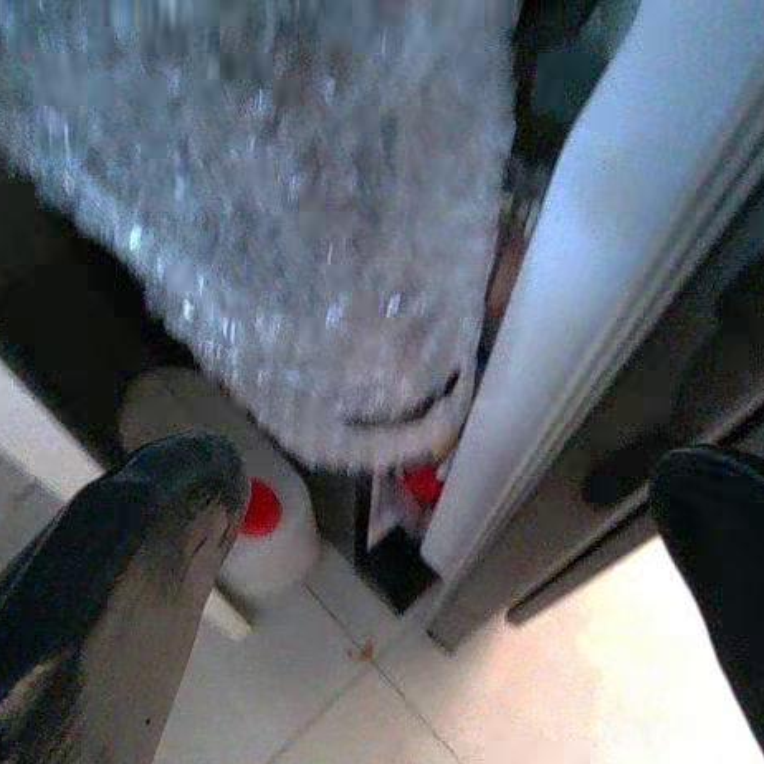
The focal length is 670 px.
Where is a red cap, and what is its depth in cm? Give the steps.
Location: (263, 508)
Opposite edges: (258, 536), (269, 486)
Apparent size = sqrt((269 - 258)**2 + (536 - 486)**2) = 51 px
Physical size ~ 4.2 cm
Depth = focal length * physical size / apparent size = 670 * 4.2 / 51 = 55.2 cm
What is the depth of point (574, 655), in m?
0.712
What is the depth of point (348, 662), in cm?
71.1
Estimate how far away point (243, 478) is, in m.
0.107
